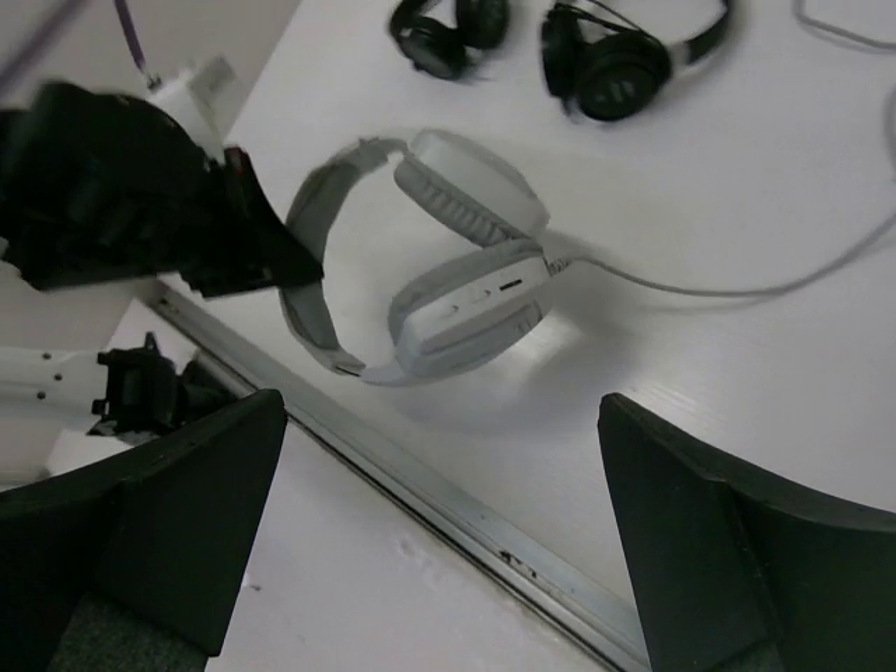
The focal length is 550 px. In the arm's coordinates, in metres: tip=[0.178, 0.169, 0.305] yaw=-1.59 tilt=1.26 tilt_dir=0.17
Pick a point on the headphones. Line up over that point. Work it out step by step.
Headphones: at (618, 73)
Where the gripper would land: (658, 479)
Offset right in the picture ≈ 0.014 m, after correcting for the viewing angle (in raw pixels, the point is left of the landing spot)
Offset up in the picture ≈ 0.310 m
Picture right, in the arm's axes = (cos(yaw), sin(yaw)) = (cos(-1.59), sin(-1.59)) = (-0.019, -1.000)
Picture up, in the arm's axes = (-sin(yaw), cos(yaw)) = (1.000, -0.019)
Move = offset right · picture right + offset up · picture up = 0.014 · (-0.019, -1.000) + 0.310 · (1.000, -0.019) = (0.310, -0.020) m
New position = tip + move = (0.178, 0.169) + (0.310, -0.020) = (0.488, 0.149) m
Length of the move = √(0.310² + (-0.020)²) = 0.311 m
Lined up before moving (within 0.02 m)? 0.311 ≥ 0.02, so no
